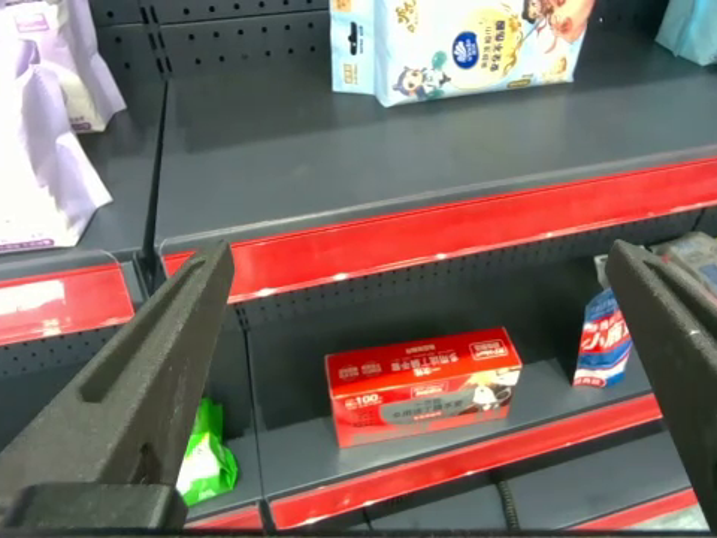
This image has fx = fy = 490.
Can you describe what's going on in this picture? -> A gripper with two dark jaws is facing grey store-style shelves with red strips along their front edges. A red box sits on the shelf between the jaws, with a few colourful packages scattered around it. Much of the shelf space is empty.
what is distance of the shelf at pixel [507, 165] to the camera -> 37.6 centimeters or so.
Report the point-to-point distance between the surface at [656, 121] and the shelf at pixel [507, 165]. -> It's about 16.8 centimeters.
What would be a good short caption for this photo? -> Gripper facing sparsely stocked store shelves
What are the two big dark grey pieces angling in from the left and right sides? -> The gripper's jaws
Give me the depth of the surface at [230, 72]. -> 55.9 centimeters from the camera.
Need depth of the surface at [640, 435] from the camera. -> I'd say 102.4 centimeters.
